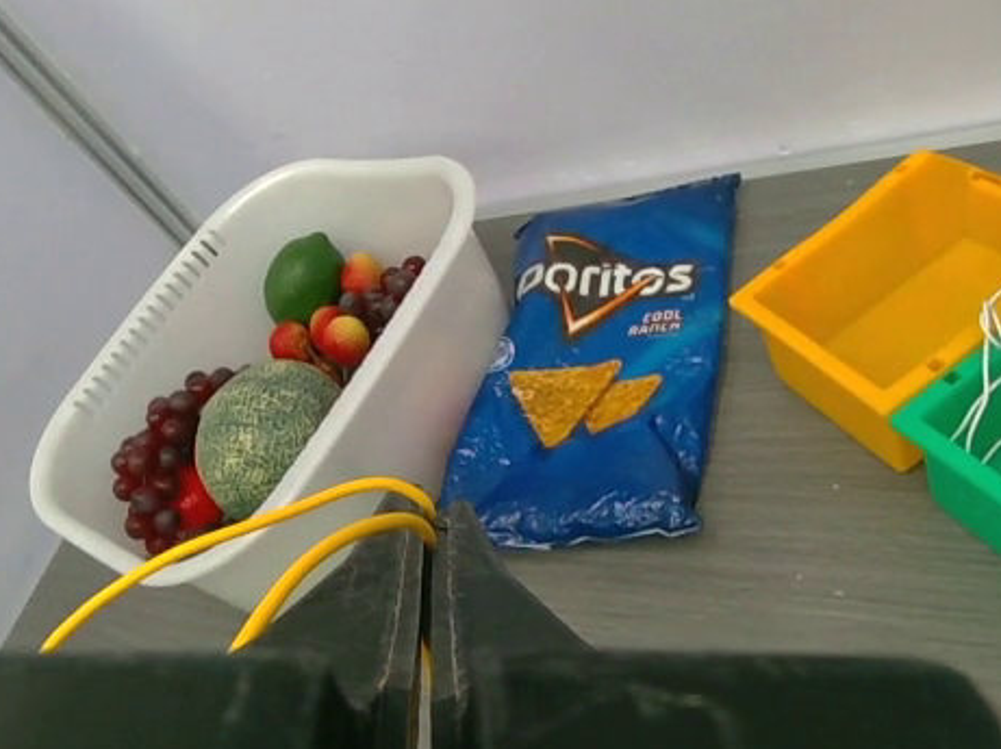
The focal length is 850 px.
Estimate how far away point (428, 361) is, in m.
0.539
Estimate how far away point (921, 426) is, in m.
0.386
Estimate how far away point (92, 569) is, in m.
0.756
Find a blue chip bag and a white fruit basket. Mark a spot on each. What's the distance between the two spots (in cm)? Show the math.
Blue chip bag: pixel (583, 441), depth: about 54.1 cm
White fruit basket: pixel (394, 420), depth: about 52.8 cm
Offset across the image: about 12.0 cm
Depth offset = 54.1 - 52.8 = 1.3 cm
Straight-line distance = sqrt(offset across the image^2 + depth offset^2) = sqrt(12.0^2 + 1.3^2) = 12.1 cm
